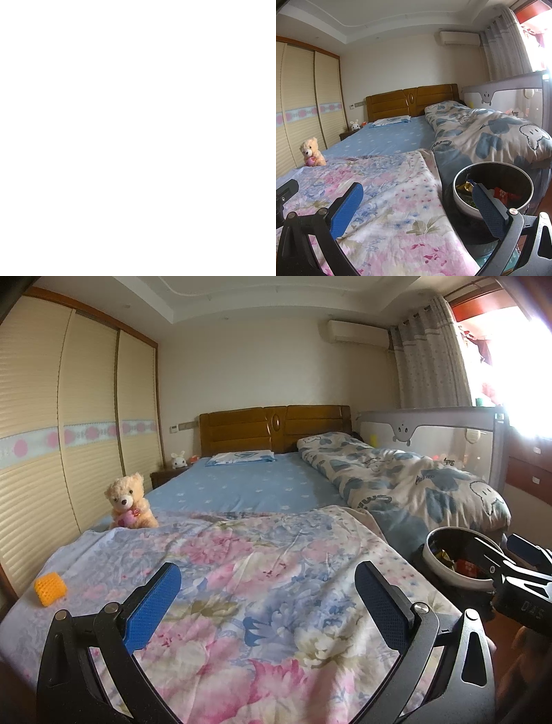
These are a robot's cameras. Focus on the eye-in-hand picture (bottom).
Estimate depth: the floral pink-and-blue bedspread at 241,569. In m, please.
About 0.356 m from the camera.
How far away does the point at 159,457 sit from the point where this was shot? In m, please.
That's 2.460 m.
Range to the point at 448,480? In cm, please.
51.7 cm from the camera.
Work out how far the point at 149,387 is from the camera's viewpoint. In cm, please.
Looks like 207.2 cm.
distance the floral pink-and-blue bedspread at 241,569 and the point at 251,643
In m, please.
Around 0.158 m.
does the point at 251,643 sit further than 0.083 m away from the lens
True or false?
True
